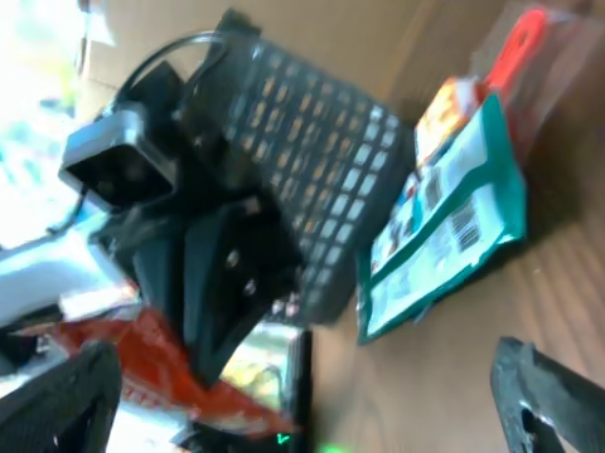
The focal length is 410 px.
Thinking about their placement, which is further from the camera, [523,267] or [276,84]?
[276,84]

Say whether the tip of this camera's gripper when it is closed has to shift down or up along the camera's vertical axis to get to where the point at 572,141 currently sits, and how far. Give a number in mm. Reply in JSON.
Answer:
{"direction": "up", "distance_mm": 91}

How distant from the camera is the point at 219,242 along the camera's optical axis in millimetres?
205

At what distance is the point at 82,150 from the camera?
0.177 metres

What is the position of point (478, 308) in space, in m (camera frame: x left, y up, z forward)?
(-0.134, -0.063, 0.311)

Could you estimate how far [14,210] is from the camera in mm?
1087

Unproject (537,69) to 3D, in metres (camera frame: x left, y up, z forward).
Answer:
(-0.186, 0.124, 0.321)

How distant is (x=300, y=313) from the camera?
0.610 m

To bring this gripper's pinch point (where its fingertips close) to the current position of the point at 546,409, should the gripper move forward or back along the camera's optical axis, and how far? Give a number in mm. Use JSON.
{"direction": "back", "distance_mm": 22}

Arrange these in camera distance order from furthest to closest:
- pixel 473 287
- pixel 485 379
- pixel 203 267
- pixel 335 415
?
pixel 335 415 → pixel 473 287 → pixel 485 379 → pixel 203 267

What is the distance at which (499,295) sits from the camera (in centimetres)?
29.3

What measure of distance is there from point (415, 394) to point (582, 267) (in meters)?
0.183

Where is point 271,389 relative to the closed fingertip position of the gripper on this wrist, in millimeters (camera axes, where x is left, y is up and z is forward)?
(54, -259, 641)

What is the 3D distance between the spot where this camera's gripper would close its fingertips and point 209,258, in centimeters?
11.4

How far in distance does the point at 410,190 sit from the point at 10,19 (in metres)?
0.867

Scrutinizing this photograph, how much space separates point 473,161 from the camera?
1.040 ft

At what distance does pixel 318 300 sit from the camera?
0.591 metres

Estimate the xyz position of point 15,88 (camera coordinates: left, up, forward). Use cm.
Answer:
(63.5, 30.6, 89.0)

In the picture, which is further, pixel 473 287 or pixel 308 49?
pixel 308 49

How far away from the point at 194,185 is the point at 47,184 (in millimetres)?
1006

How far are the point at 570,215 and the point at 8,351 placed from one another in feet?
1.604

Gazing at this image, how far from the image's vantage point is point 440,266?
0.338 meters

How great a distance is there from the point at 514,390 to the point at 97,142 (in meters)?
0.177

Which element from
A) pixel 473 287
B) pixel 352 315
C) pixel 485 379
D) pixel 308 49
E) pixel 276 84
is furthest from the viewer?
pixel 308 49

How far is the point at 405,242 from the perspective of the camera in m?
0.427

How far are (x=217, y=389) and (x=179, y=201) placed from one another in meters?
0.101
